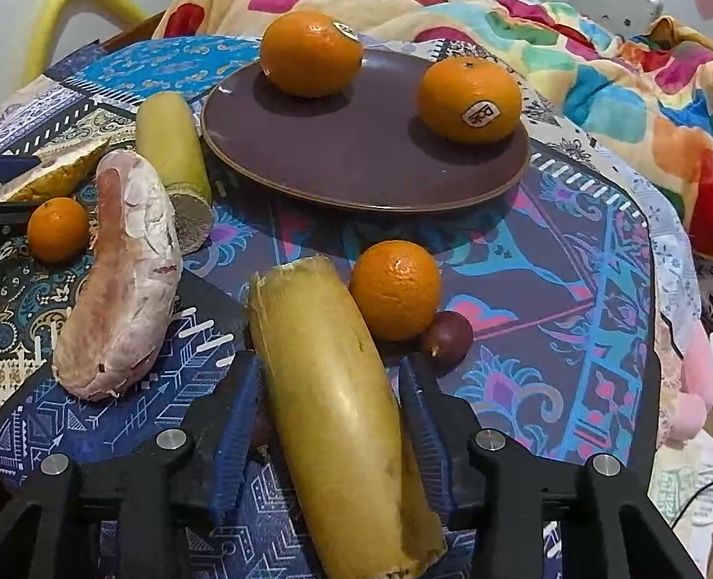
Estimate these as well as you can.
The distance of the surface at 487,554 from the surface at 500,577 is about 5 mm.
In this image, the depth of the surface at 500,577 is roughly 46 mm.
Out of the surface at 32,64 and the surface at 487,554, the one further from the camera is the surface at 32,64.
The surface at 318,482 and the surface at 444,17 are 494 mm apart.
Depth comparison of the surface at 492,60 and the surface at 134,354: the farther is the surface at 492,60.
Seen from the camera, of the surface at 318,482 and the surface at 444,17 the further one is the surface at 444,17.
